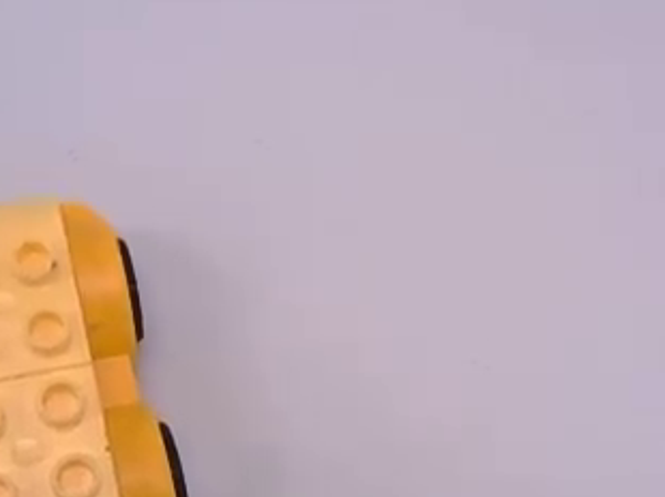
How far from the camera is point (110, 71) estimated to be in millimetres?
250

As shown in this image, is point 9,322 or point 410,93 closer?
point 9,322

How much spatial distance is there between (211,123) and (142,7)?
0.146 feet

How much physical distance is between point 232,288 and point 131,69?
7.4 cm

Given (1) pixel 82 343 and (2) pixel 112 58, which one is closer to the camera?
(1) pixel 82 343

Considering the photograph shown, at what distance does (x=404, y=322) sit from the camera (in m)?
0.239

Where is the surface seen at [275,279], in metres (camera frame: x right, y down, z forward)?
(-0.016, 0.009, 0.235)

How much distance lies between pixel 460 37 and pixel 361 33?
0.114 ft

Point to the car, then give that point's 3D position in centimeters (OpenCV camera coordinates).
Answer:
(24, 412), at (-6.2, 3.3, 16.5)

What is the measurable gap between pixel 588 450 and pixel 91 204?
15.5 centimetres

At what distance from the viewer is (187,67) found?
0.257 meters

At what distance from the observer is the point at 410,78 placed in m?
0.276

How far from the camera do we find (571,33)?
11.92 inches

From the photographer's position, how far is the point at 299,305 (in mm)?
233

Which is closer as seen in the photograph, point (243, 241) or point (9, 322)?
point (9, 322)

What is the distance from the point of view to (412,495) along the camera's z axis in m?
0.218

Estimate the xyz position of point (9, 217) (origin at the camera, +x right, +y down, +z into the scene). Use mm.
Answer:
(-70, -7, 182)

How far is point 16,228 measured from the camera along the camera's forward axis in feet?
0.590
